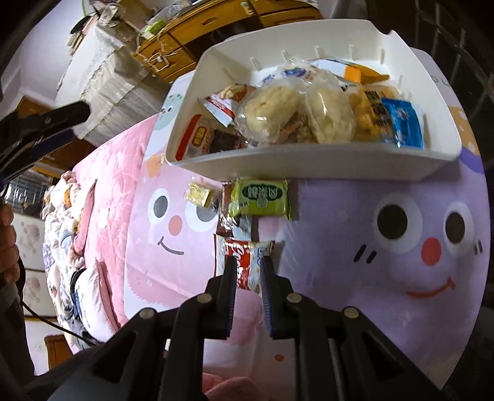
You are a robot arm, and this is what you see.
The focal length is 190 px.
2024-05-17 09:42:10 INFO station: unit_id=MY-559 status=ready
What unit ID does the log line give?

MY-559

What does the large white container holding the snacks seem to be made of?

It seems to be made of plastic.

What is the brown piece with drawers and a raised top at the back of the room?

It is a wooden desk.

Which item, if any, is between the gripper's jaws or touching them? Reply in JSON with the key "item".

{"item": "red and white snack packet"}

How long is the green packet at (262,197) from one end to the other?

~6.7 cm

